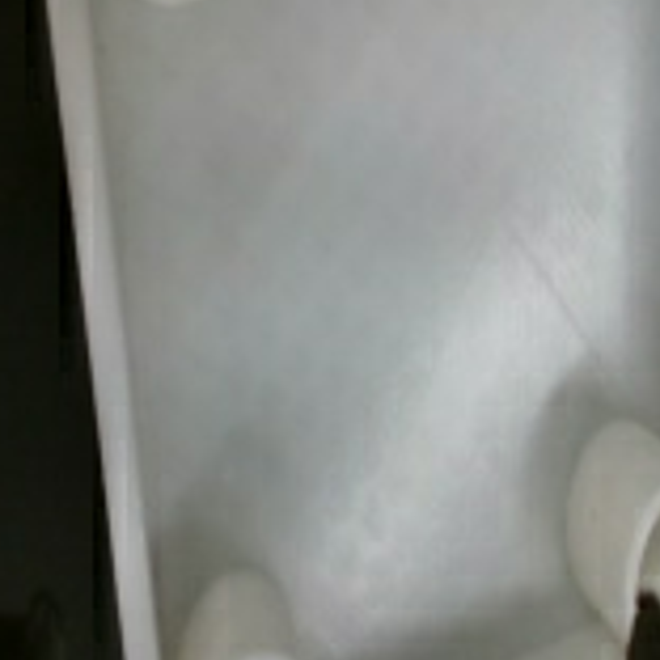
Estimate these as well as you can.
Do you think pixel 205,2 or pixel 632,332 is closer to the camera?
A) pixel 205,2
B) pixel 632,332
A) pixel 205,2

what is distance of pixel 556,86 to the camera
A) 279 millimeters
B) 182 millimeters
B) 182 millimeters

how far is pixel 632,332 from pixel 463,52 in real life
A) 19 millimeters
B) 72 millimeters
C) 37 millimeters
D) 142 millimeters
B) 72 millimeters

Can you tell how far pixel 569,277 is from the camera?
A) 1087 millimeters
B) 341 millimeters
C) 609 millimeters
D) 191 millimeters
D) 191 millimeters

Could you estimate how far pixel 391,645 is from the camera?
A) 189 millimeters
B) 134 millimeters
A) 189 millimeters

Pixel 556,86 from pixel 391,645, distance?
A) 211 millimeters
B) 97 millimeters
B) 97 millimeters

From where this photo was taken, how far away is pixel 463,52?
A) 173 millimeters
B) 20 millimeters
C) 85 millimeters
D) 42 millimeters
A) 173 millimeters

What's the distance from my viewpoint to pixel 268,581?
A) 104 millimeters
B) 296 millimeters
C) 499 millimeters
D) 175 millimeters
D) 175 millimeters

